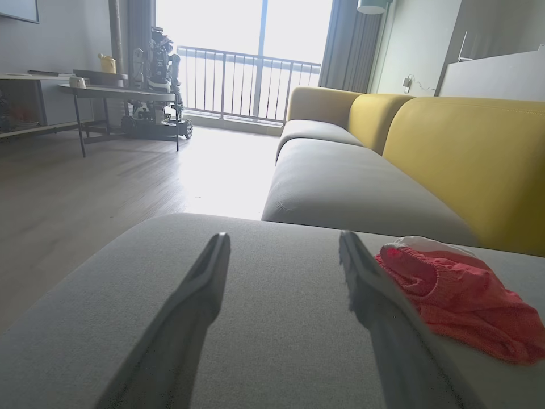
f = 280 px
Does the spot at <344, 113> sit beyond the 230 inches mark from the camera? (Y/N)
N

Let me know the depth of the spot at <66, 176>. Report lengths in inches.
About 59.5 inches from the camera.

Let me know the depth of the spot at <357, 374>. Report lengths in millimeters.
About 267 millimeters from the camera.

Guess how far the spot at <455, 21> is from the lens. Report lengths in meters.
Estimated at 1.399 meters.

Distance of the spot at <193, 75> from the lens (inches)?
128.4 inches, roughly.

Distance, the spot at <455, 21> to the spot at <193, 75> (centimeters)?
Roughly 273.5 centimeters in a straight line.

